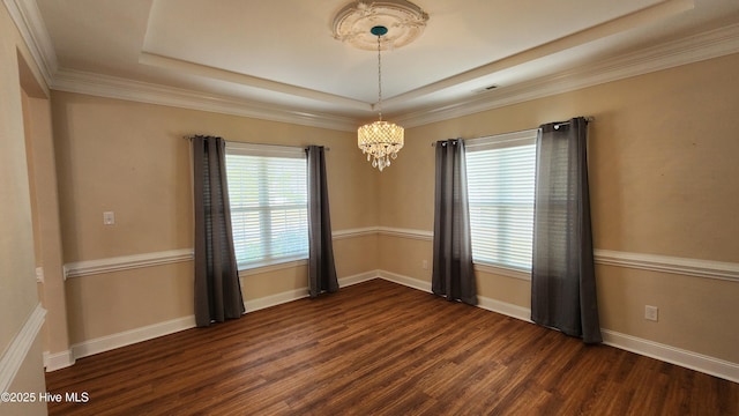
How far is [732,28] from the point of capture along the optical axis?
2.26 meters

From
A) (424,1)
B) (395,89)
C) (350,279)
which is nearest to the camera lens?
(424,1)

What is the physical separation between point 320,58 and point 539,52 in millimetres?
1862

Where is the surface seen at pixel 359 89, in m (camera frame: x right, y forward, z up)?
(-0.11, 3.68, 1.35)

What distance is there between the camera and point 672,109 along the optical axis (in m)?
2.58

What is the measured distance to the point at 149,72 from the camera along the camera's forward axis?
285 cm

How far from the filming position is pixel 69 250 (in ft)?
9.43

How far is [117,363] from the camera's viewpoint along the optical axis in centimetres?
280

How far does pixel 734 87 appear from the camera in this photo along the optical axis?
2324 mm

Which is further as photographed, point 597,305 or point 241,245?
point 241,245

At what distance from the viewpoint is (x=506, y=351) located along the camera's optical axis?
9.47ft

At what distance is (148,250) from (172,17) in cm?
223

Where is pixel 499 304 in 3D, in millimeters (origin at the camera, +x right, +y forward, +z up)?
(1526, 3789, -1133)

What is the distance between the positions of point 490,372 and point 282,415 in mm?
1600

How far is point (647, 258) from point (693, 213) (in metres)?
0.48

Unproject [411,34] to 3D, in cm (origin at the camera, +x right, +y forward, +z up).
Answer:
(31, 236, 127)

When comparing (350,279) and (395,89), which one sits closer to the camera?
(395,89)

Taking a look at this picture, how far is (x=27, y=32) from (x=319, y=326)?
317cm

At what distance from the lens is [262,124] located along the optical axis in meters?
4.02

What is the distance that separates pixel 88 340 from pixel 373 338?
262 centimetres

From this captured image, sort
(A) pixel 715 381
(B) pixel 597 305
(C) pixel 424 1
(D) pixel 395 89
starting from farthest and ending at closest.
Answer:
(D) pixel 395 89
(B) pixel 597 305
(A) pixel 715 381
(C) pixel 424 1

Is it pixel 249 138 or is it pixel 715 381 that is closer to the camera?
pixel 715 381

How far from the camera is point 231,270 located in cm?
367
